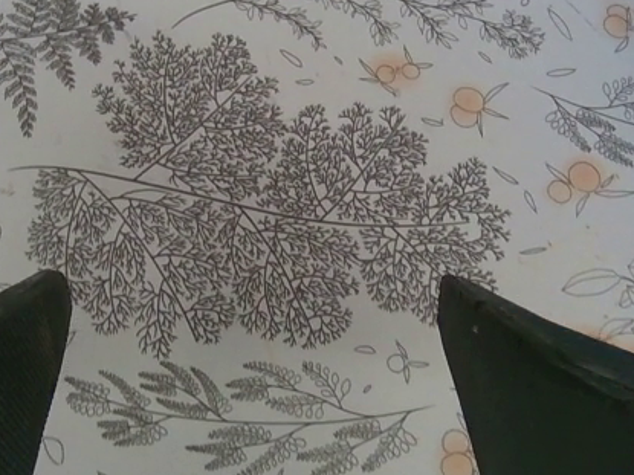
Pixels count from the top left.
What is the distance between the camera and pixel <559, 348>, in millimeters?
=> Approximately 102 millimeters.
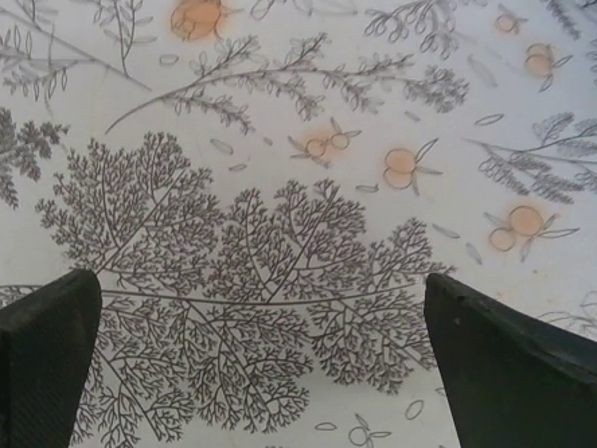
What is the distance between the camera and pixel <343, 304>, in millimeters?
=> Approximately 180 millimeters.
